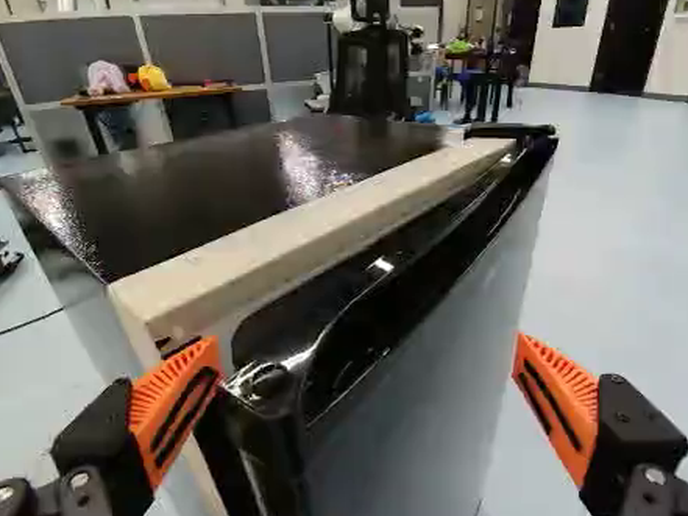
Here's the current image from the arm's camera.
At what distance from the camera does pixel (294, 234) appear, in cm? Round it. Spell it out. Twenty-four centimetres.
At what distance from the camera does pixel (637, 35) appear, in cm? Round it. Spell it out. Five hundred thirteen centimetres.
At what distance from the camera does pixel (133, 53) appear, in cm? Round it. Spell it out. Two hundred fifty-four centimetres.
At what distance from the camera does pixel (177, 325) appear, in cm? Round it. Spell it out. Eighteen centimetres.
At what distance from the camera does pixel (11, 410) appear, in cm? Round it. Spell it out. One hundred twelve centimetres.
At what distance from the camera does pixel (651, 125) appear, in cm? Round it. Spell it out. Three hundred ninety-six centimetres.
How far is pixel (272, 5) from where the picture was taken, in cm? Round it. Spell it out. Two hundred eighty-four centimetres.
